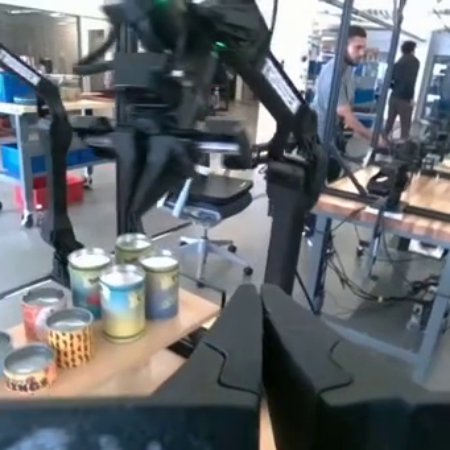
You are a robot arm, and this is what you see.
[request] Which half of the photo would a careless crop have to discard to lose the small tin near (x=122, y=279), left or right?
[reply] left
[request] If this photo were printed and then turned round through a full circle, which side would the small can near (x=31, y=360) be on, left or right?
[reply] left
